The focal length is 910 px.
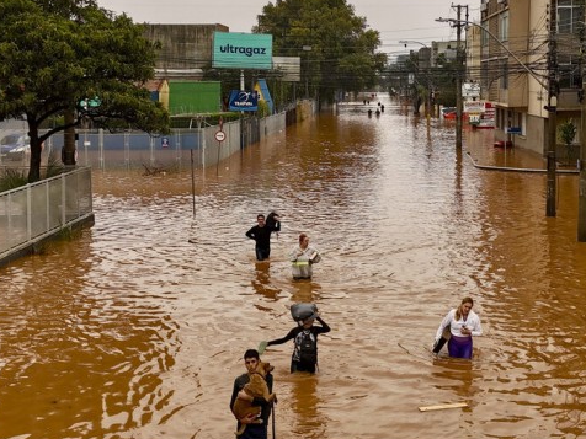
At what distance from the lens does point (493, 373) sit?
1350 centimetres

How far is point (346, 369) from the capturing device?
1376 centimetres

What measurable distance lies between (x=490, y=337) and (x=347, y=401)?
417 centimetres

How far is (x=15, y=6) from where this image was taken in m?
26.1

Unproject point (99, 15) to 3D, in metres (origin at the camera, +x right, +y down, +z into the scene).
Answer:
(-6.02, -6.35, 28.39)

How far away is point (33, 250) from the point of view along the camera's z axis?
23.5 m

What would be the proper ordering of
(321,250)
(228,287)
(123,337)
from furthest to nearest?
1. (321,250)
2. (228,287)
3. (123,337)

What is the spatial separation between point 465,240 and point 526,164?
2442 centimetres

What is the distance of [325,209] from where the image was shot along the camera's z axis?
32.0m

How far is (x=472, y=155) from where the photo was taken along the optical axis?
5475 centimetres

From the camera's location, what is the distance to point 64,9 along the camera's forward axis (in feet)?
93.7

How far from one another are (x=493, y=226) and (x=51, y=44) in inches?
549

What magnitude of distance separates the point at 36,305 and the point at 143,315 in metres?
2.33

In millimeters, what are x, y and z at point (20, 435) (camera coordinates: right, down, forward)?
(-3276, 2605, 11015)

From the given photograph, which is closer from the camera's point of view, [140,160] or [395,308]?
[395,308]

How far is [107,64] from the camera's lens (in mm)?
26480

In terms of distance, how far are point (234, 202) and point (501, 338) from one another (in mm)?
19698

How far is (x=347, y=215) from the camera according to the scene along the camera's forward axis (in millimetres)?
30433

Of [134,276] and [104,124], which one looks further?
[104,124]

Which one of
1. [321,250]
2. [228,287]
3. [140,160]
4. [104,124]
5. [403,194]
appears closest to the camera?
[228,287]

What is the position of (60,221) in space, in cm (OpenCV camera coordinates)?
(-662, 7, 2612)

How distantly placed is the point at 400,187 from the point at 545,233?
1289 centimetres

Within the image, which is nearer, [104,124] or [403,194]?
[104,124]
